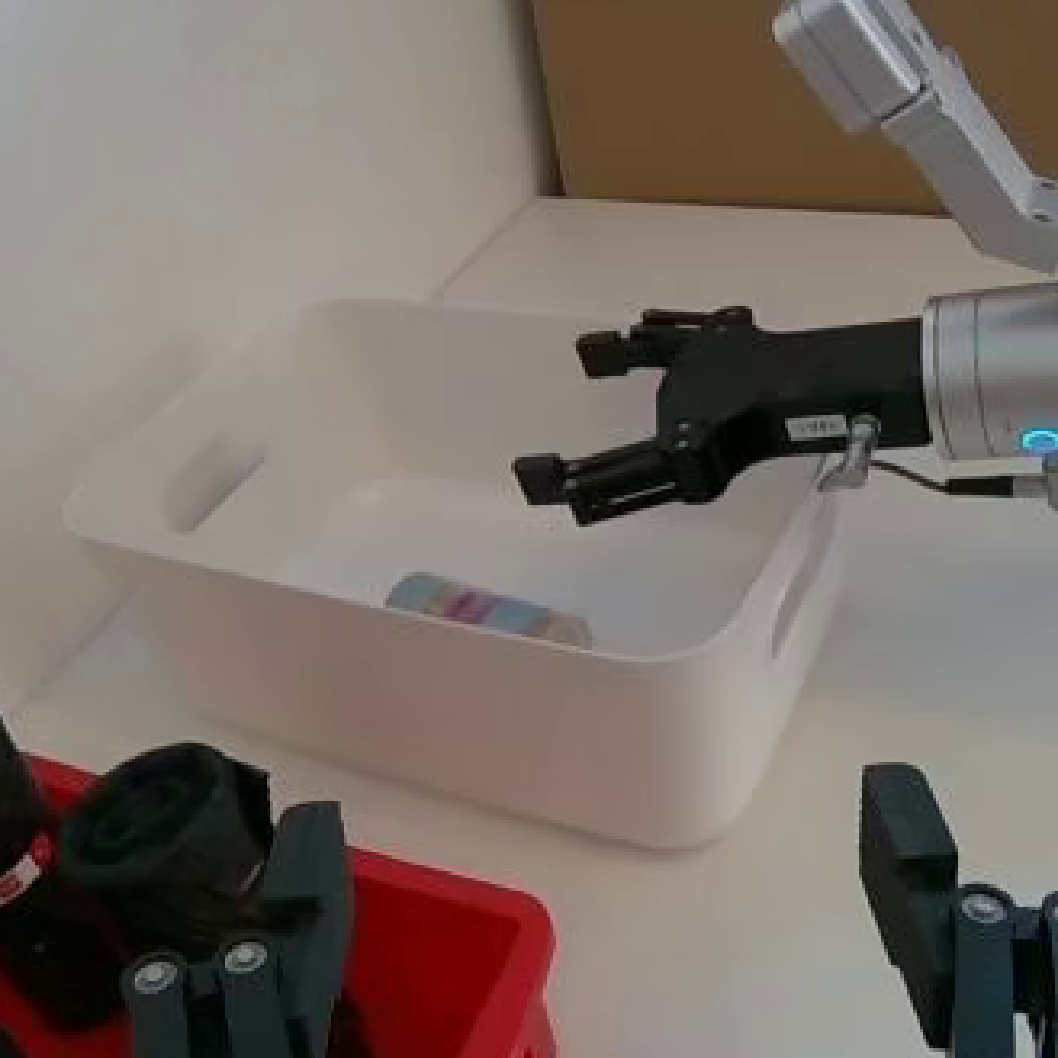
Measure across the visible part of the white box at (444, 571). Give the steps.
Physical size ~ 21.6 cm
Edge pixels: (386, 770), (520, 317)
Size in the image = sqrt((520 - 386)**2 + (770 - 317)**2) = 472 px
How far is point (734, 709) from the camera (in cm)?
42.8
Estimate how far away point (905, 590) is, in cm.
56.7
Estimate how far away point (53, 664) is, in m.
0.620
